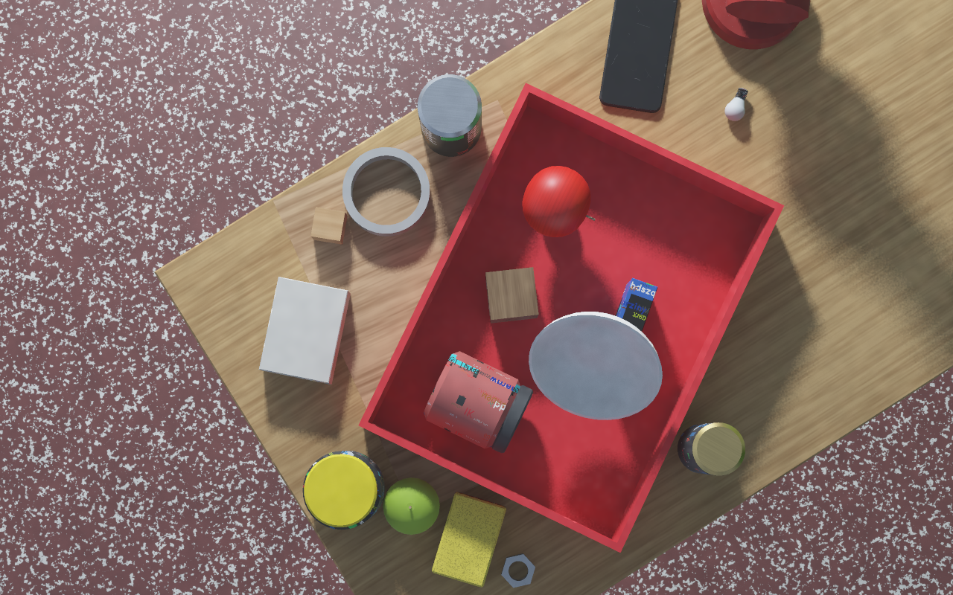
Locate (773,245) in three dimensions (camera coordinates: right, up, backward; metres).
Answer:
(0.323, 0.056, -1.816)

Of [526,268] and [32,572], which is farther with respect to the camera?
[32,572]

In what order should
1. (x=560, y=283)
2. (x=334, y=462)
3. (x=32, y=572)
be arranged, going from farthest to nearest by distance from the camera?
(x=32, y=572) > (x=560, y=283) > (x=334, y=462)

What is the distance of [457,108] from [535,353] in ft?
0.86

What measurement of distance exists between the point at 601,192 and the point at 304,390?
387 mm

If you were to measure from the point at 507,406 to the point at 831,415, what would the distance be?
36.0 centimetres

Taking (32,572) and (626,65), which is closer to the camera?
(626,65)

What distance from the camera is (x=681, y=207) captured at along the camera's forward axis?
1.82 m

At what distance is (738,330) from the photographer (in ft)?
5.93

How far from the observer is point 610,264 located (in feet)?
5.94

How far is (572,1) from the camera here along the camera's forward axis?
2.77 metres

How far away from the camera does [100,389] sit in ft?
8.90

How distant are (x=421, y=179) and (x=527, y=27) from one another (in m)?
1.03

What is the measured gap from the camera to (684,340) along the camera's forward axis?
1804mm

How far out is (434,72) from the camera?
2760 mm

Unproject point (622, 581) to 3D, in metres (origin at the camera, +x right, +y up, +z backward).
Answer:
(0.234, -0.459, -2.686)

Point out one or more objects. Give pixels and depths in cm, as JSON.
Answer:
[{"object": "nut", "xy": [523, 580], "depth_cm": 176.7}, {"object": "sponge", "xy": [469, 539], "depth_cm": 175.2}]

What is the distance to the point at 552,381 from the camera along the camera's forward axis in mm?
1741
